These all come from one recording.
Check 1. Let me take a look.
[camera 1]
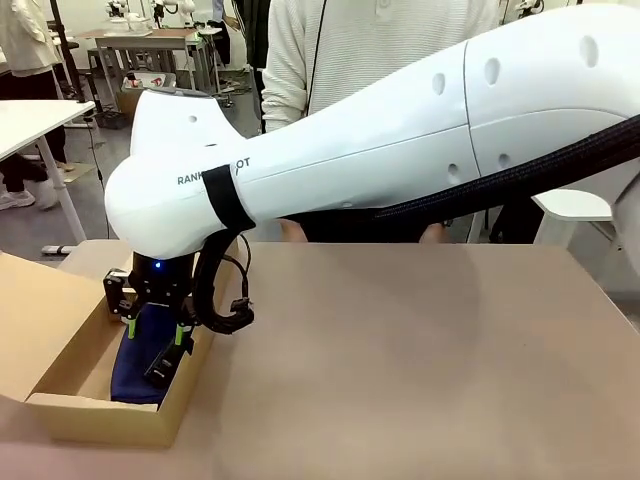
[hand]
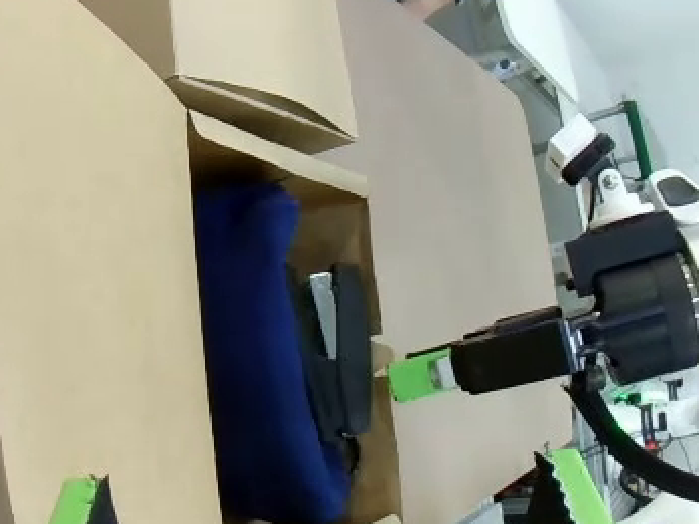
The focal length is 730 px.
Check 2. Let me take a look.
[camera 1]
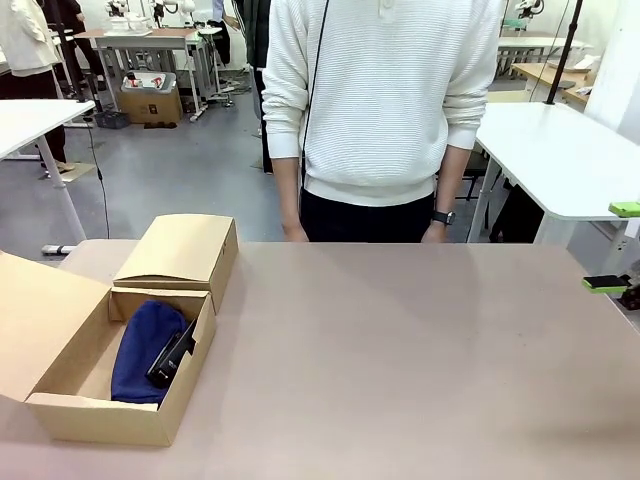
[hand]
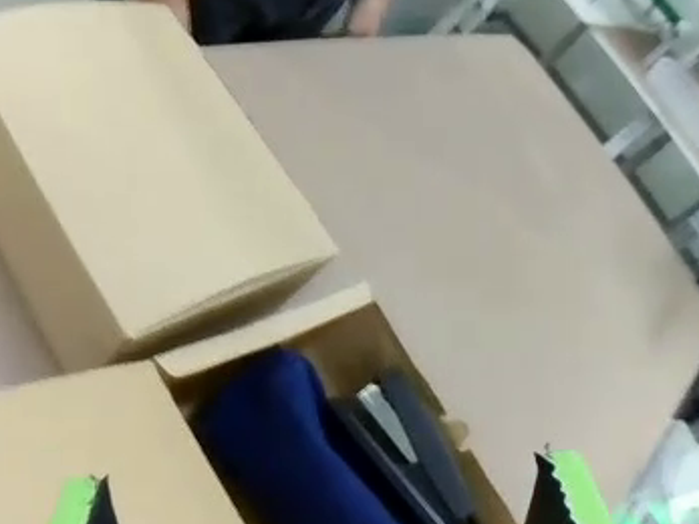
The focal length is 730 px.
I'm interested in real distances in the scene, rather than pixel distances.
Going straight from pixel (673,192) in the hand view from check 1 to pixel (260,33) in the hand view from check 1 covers 266 millimetres.
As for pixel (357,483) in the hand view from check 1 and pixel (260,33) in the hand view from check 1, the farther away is pixel (357,483) in the hand view from check 1.
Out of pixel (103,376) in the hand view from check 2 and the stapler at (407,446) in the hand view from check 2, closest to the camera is pixel (103,376) in the hand view from check 2.
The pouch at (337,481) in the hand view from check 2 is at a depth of 411 millimetres.
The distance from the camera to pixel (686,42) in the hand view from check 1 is 3057 millimetres.
